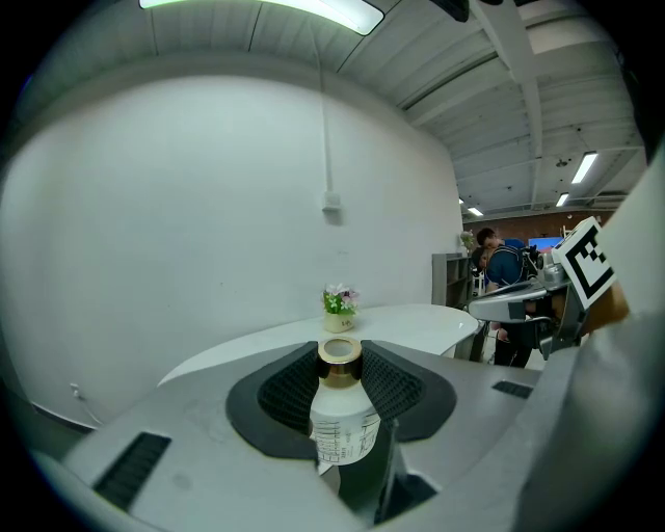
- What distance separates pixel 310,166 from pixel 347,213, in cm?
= 31.5
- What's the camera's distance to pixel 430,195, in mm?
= 1269
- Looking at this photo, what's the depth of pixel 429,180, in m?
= 1.276
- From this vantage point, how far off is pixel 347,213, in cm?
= 82.9
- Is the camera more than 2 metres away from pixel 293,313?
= No.
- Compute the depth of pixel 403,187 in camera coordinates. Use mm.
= 1065
